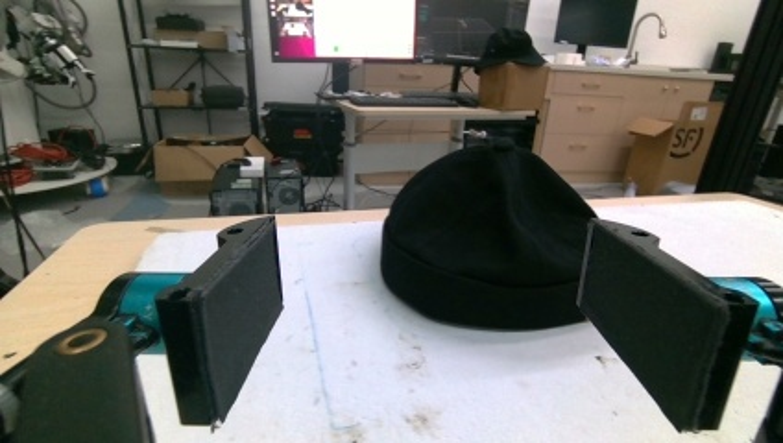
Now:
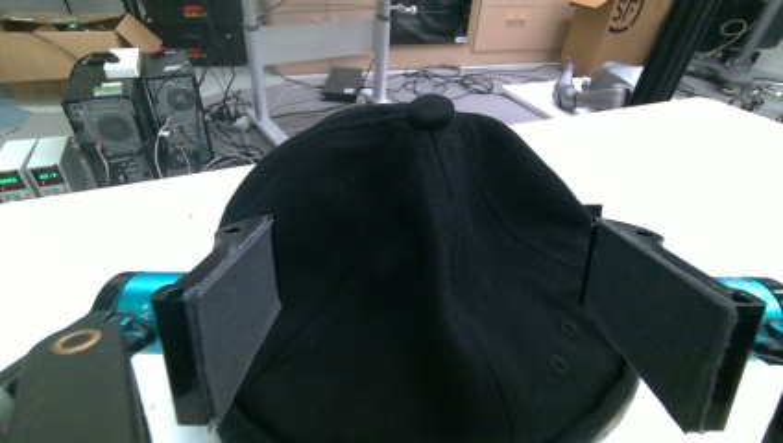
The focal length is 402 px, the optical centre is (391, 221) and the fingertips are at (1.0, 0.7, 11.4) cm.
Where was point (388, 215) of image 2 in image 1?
[483, 187]
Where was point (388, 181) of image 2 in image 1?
[483, 173]
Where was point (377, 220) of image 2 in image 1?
[477, 190]
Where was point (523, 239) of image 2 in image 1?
[553, 216]
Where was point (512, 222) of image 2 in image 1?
[547, 207]
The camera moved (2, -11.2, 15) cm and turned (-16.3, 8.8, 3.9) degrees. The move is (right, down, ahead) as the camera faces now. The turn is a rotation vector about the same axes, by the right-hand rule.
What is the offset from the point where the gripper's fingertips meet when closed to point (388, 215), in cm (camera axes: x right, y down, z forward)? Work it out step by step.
Match in image 1: (483, 187)
Lens distortion: small
Corrected for the turn = (483, 187) rotated by (16.3, -8.8, -3.9) degrees = (417, 63)
Disparity in y = 63 − 215 = -152 px
Pixels from centre = 63 − 221 = -158 px
Depth = (focal length × move down − pixels from centre × move ahead) ÷ disparity = (402 × (-11.2) − (-158) × 15) ÷ (-152) = (-4502.4 − (-2370)) ÷ (-152) = -2132.4 ÷ (-152) = 14.0 cm
Right of the camera = (x − centre x) × depth ÷ focal length = (388 − 391) × 14.0 ÷ 402 = -0.1 cm
Down from the camera = (y − centre y) × depth ÷ focal length = (215 − 221) × 14.0 ÷ 402 = -0.2 cm
From the fingertips = (right, down, depth) − fingertips = (-0.1, -0.2, 14.0) − (1.0, 0.7, 11.4) = (-1.1, -0.9, 2.6) cm
Between the fingers? no
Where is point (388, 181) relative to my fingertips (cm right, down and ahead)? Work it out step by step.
Match in image 1: (483, 173)
Lens distortion: small
Corrected for the turn = (483, 173) rotated by (16.3, -8.8, -3.9) degrees = (416, 47)
Disparity in y = 47 − 181 = -134 px
Pixels from centre = 47 − 221 = -174 px
Depth = (focal length × move down − pixels from centre × move ahead) ÷ disparity = (402 × (-11.2) − (-174) × 15) ÷ (-134) = (-4502.4 − (-2610)) ÷ (-134) = -1892.4 ÷ (-134) = 14.1 cm
Right of the camera = (x − centre x) × depth ÷ focal length = (388 − 391) × 14.1 ÷ 402 = -0.1 cm
Down from the camera = (y − centre y) × depth ÷ focal length = (181 − 221) × 14.1 ÷ 402 = -1.4 cm
From the fingertips = (right, down, depth) − fingertips = (-0.1, -1.4, 14.1) − (1.0, 0.7, 11.4) = (-1.1, -2.1, 2.7) cm
Between the fingers? no
